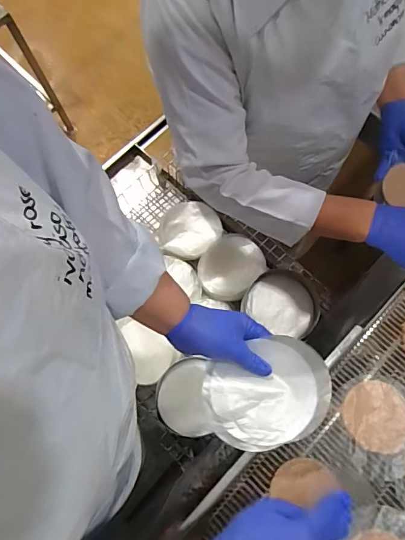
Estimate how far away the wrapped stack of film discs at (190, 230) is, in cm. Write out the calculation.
Opposite edges: (210, 207), (165, 253)
Physical size: about 14.4 cm
Apparent size = sqrt((210 - 165)^2 + (253 - 207)^2) = 64 px
Focal length: about 430 px
Depth = focal length * physical size / apparent size = 430 * 14.4 / 64 = 96.8 cm
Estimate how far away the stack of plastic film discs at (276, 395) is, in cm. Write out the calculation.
Opposite edges: (202, 393), (331, 393)
Physical size: about 15.3 cm
Apparent size = 331 - 202 = 129 px
Depth = focal length * physical size / apparent size = 430 * 15.3 / 129 = 51.0 cm
